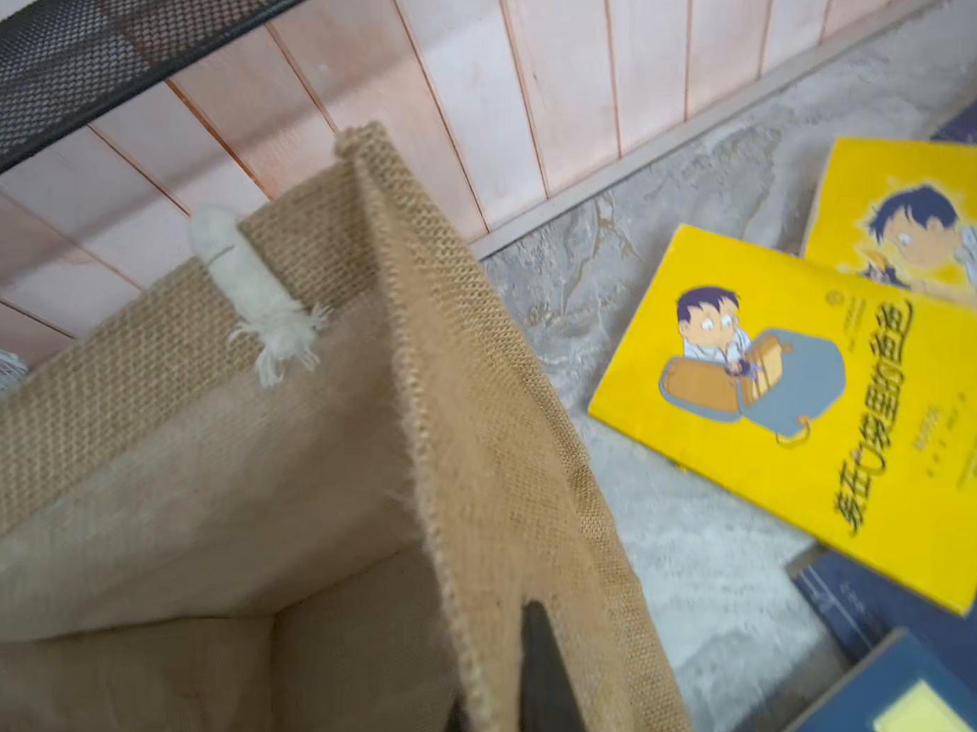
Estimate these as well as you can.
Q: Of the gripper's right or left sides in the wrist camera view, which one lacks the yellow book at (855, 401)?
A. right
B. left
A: B.
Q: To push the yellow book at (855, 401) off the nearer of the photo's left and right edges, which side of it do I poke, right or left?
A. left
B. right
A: A.
